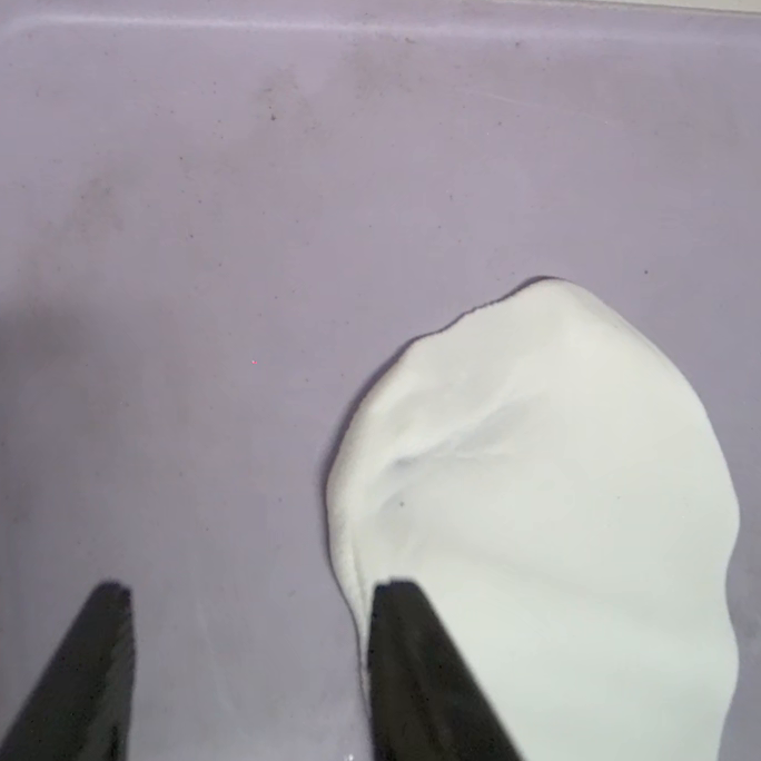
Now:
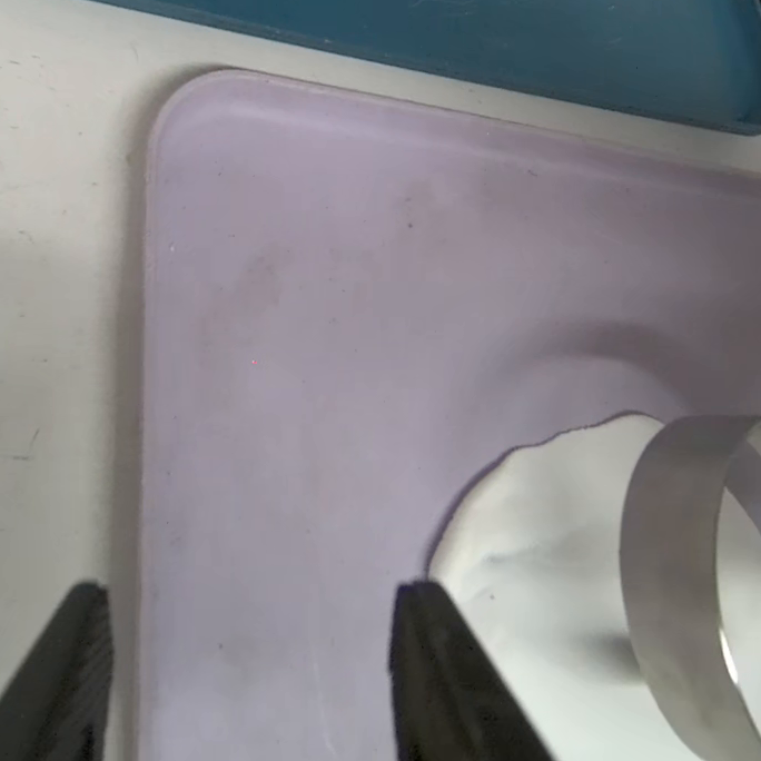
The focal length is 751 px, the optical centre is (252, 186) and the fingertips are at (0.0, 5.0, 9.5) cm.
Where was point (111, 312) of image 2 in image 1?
out of view
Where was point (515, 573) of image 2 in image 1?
[426, 474]
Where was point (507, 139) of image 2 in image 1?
[377, 7]
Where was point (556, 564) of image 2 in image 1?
[471, 456]
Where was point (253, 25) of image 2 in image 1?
out of view
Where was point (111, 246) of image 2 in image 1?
out of view
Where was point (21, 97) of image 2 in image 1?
out of view
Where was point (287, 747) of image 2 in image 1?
[177, 715]
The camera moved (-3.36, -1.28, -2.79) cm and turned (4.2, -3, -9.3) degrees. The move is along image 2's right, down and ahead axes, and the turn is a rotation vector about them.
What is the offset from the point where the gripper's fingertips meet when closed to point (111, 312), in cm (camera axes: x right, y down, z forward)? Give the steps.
Match in image 1: out of view, so can't triangulate
Depth by eye ≈ 20.5 cm
Right of the camera ≈ -3.8 cm
Down from the camera ≈ 3.2 cm
From the fingertips = (right, down, depth) − fingertips = (-3.8, 3.2, 20.5) − (0.0, 5.0, 9.5) = (-3.8, -1.8, 11.0) cm
Would the fingertips close on that exact spot? no
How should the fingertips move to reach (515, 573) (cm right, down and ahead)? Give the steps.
Match in image 1: (426, 474)
Lens distortion: small
With the camera's turn undone = (426, 474) rotated by (-4.2, 3, 9.3) degrees = (418, 572)
Parallax in x = 418 − 515 = -97 px
Pixels from centre = 418 − 252 = 166 px
Depth = (focal length × move right − pixels from centre × move ahead) / parallax = (751 × (-3.36) − 166 × (-2.79)) / (-97) = (-2523.36 − (-463.14)) / (-97) = -2060.22 / (-97) = 21.2 cm
Right of the camera ≈ 7.4 cm
Down from the camera ≈ 10.3 cm
From the fingertips = (right, down, depth) − fingertips = (7.4, 10.3, 21.2) − (0.0, 5.0, 9.5) = (7.4, 5.3, 11.7) cm
Would the fingertips close on that exact spot? no
